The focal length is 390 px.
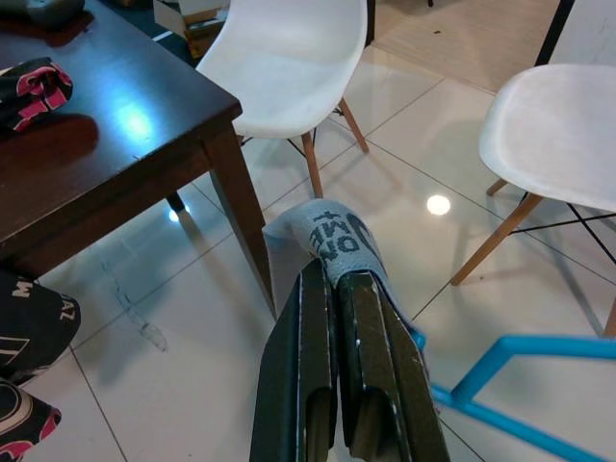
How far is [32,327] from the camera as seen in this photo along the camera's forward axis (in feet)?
1.306

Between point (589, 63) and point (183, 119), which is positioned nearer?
point (183, 119)

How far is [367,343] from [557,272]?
1116mm

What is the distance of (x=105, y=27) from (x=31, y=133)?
0.243 m

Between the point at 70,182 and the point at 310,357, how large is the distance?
39.5 cm

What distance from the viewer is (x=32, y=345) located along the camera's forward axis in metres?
0.404

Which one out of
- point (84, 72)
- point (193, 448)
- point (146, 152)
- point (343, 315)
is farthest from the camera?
point (193, 448)

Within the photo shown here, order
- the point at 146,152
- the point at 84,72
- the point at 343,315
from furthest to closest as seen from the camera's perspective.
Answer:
the point at 84,72, the point at 146,152, the point at 343,315

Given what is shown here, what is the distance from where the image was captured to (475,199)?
45.46 inches

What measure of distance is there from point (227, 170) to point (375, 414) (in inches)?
17.42

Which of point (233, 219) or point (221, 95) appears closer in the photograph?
point (221, 95)

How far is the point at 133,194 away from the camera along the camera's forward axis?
41.0cm

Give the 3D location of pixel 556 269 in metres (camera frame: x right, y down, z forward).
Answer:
(0.624, 0.102, 1.006)

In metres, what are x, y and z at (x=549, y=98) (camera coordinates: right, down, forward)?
(0.502, -0.282, 0.836)

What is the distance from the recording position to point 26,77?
1.335ft

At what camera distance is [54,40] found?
0.580 meters

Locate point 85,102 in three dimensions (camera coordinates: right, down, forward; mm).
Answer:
(-272, -152, 462)

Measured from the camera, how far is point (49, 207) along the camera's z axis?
1.186 ft

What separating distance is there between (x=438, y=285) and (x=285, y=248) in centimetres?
94.6

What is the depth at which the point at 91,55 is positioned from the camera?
534 mm

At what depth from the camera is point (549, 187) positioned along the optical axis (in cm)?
67.5

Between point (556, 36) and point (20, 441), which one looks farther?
point (556, 36)

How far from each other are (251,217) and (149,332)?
64.7cm
